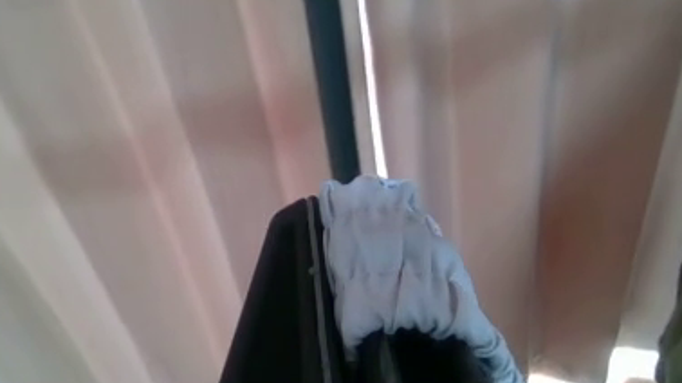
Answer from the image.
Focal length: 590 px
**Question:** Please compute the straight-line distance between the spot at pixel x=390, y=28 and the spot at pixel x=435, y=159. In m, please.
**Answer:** 0.17m

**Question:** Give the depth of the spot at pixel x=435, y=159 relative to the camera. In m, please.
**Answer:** 0.68m

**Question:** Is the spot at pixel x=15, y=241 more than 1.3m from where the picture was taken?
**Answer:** no

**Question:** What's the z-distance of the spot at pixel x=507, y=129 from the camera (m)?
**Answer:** 0.69m

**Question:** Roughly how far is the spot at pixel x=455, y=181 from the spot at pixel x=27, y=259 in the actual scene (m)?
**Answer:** 0.51m

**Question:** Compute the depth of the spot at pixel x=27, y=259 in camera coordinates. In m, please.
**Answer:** 0.64m

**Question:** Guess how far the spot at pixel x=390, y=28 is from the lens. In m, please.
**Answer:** 0.58m

